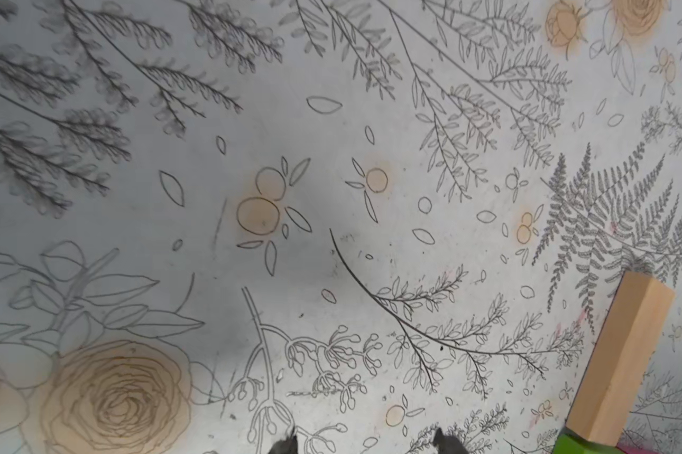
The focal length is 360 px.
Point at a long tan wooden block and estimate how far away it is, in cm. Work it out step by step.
Position in the image: (638, 311)
Edges: (588, 440), (652, 277)
Span in pixels = √((652 − 588)² + (440 − 277)²) = 175 px
Actual span ≈ 8.7 cm
Distance from the camera = focal length × actual span / span in pixels = 360 × 8.7 / 175 = 17.9 cm
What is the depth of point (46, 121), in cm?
8.5
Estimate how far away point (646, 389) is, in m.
0.23
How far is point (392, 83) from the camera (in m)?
0.12
